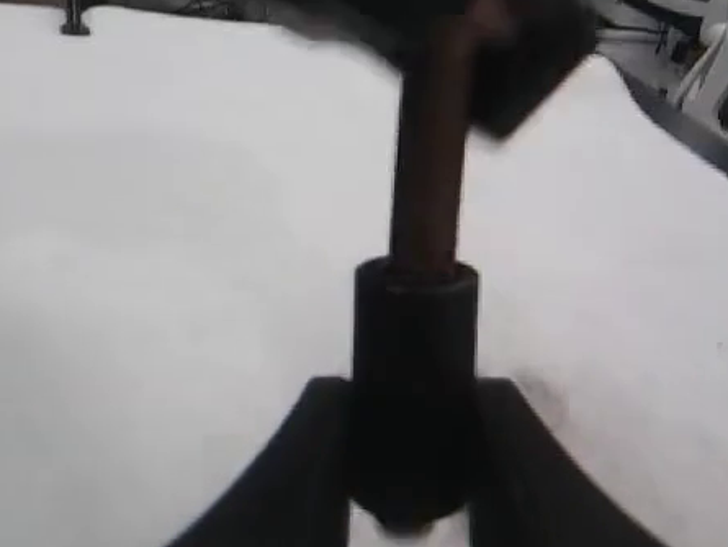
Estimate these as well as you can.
Compare the depth of the spot at pixel (x=458, y=81) and the spot at pixel (x=26, y=213); which is closer to the camera? Reply in plain English.
Between the spot at pixel (x=458, y=81) and the spot at pixel (x=26, y=213), the lens is nearest to the spot at pixel (x=458, y=81).

Compare the depth of the spot at pixel (x=727, y=25) and the brown bolt located at (x=426, y=169); which is closer to the camera? Reply in plain English.
Between the spot at pixel (x=727, y=25) and the brown bolt located at (x=426, y=169), the lens is nearest to the brown bolt located at (x=426, y=169).

Compare the depth of the black sleeve located at (x=413, y=348) and the spot at pixel (x=692, y=403); which is closer to the camera? Reply in plain English.
Between the black sleeve located at (x=413, y=348) and the spot at pixel (x=692, y=403), the lens is nearest to the black sleeve located at (x=413, y=348).

Compare the depth of the spot at pixel (x=324, y=2) and the spot at pixel (x=74, y=143); which is closer to the camera? Reply in plain English.
Between the spot at pixel (x=324, y=2) and the spot at pixel (x=74, y=143), the lens is nearest to the spot at pixel (x=324, y=2).

I'd like the distance from the camera to the spot at pixel (x=95, y=328). A rough figure will do. Reply in plain English.
The spot at pixel (x=95, y=328) appears at a camera distance of 0.38 m.

distance from the spot at pixel (x=692, y=403) to the black sleeve located at (x=413, y=348)? A rough figure will do. Reply in plain English.
The actual distance between the spot at pixel (x=692, y=403) and the black sleeve located at (x=413, y=348) is close to 0.35 m.

Tell me how far it is between the brown bolt located at (x=426, y=169) and the spot at pixel (x=727, y=25). A rough figure will do. Reply in plain English.
The real-world distance between the brown bolt located at (x=426, y=169) and the spot at pixel (x=727, y=25) is approximately 1.78 m.

Could you tell me how far apart the spot at pixel (x=324, y=2) and the spot at pixel (x=95, y=328) really are? A rough figure will do. Reply in plain English.
Measured point to point, the spot at pixel (x=324, y=2) and the spot at pixel (x=95, y=328) are 0.31 m apart.

